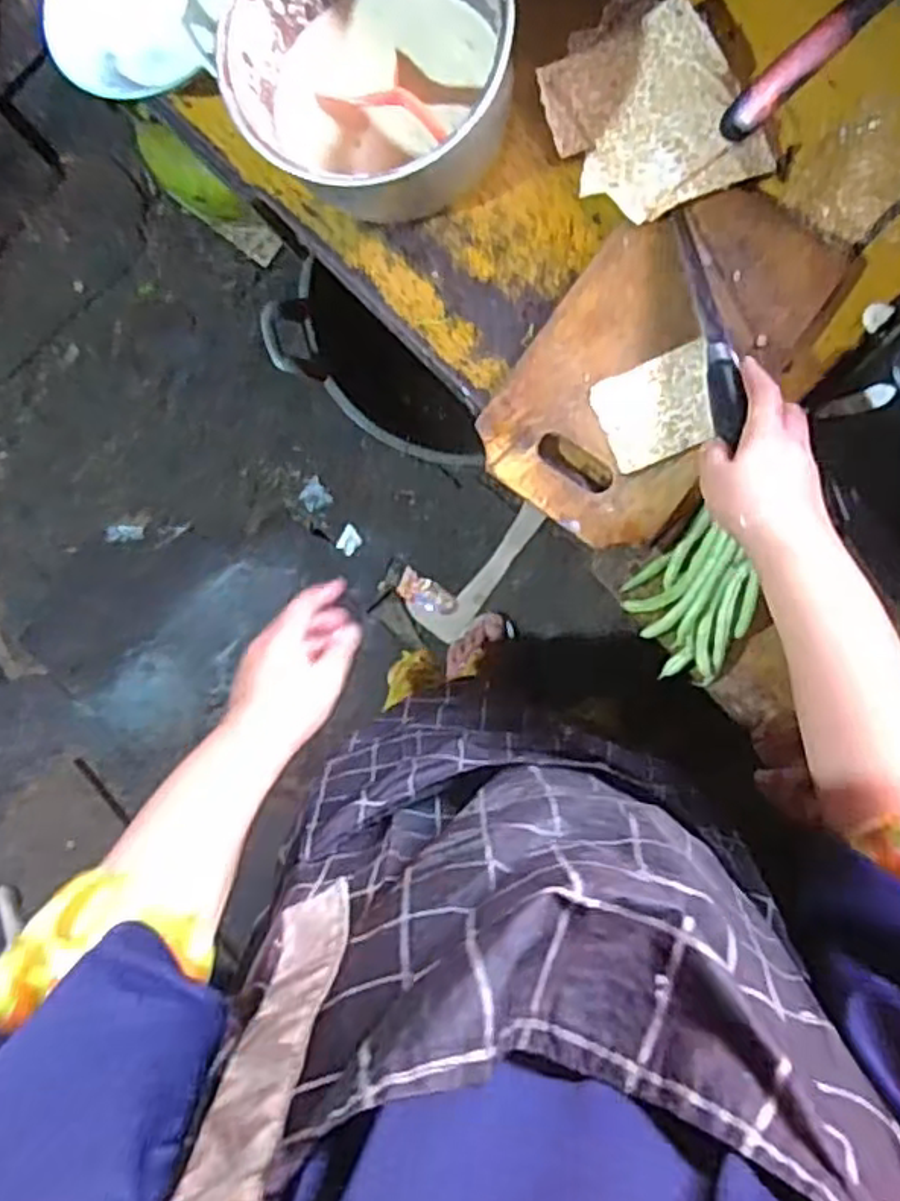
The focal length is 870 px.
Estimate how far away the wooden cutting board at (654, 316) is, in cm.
62.4
